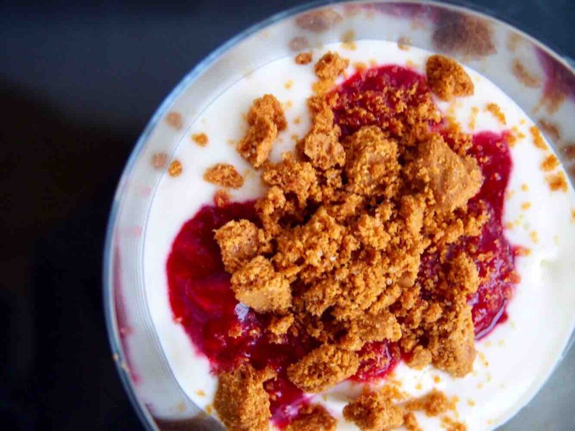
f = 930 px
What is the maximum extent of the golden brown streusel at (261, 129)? about 1.1 centimetres
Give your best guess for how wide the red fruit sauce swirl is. about 5.7 centimetres
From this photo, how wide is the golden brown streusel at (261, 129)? about 0.5 centimetres
